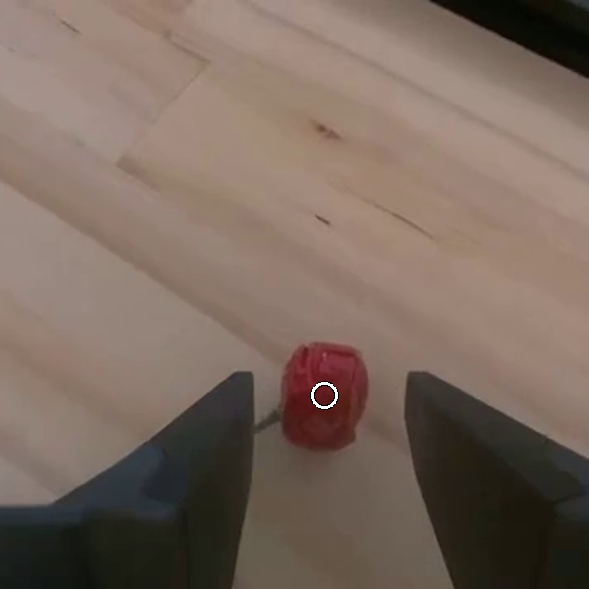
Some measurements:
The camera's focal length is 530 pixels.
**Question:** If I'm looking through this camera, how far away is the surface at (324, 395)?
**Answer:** 5 in

